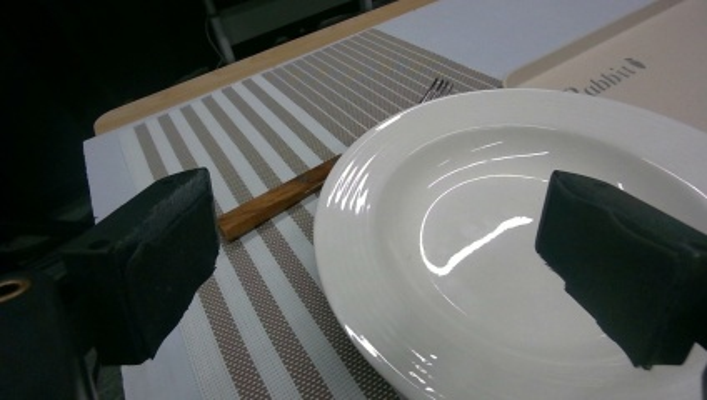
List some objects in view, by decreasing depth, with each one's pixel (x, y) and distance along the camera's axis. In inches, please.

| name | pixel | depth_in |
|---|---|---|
| beige tray | [659, 62] | 11.7 |
| wooden handled fork | [232, 224] | 8.5 |
| white plate | [426, 225] | 7.9 |
| striped placemat | [264, 325] | 7.1 |

